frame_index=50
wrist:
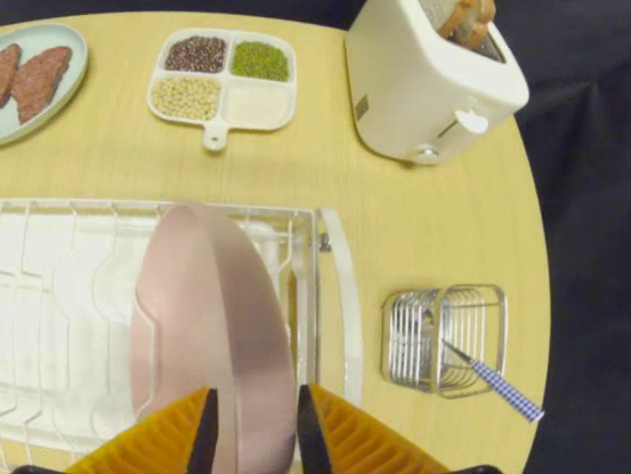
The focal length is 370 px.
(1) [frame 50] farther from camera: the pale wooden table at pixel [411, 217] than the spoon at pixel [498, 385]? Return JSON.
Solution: {"result": true}
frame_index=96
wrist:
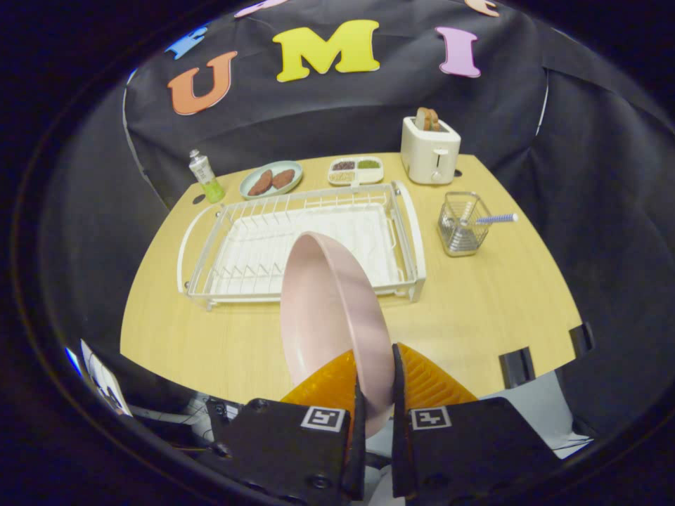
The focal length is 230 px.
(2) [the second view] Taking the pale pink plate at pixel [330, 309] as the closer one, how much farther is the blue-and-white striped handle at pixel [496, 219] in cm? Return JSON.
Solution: {"result_cm": 8.7}
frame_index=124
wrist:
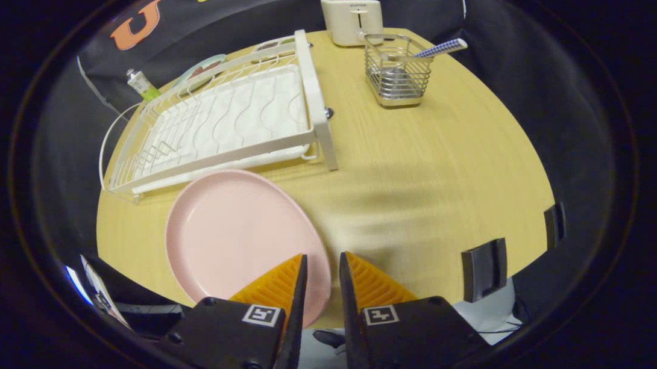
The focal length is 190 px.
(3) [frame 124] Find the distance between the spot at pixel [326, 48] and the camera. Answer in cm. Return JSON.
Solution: {"result_cm": 36.0}
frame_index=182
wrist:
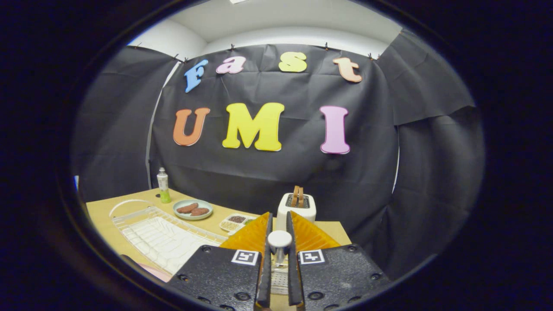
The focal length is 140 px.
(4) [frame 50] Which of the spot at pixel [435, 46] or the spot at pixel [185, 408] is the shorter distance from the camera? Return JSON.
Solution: {"result": "spot at pixel [185, 408]"}
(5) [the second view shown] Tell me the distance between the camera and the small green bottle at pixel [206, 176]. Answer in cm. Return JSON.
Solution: {"result_cm": 55.5}
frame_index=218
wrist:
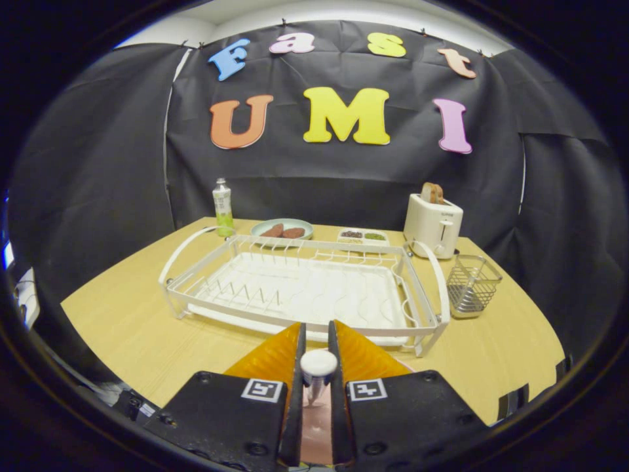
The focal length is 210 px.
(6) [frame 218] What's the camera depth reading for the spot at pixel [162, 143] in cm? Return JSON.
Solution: {"result_cm": 75.2}
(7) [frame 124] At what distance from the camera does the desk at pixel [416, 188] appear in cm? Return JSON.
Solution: {"result_cm": 18.8}
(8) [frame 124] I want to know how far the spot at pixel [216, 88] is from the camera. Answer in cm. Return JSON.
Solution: {"result_cm": 30.2}
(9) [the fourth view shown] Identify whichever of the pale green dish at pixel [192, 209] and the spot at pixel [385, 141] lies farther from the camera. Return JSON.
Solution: {"result": "spot at pixel [385, 141]"}
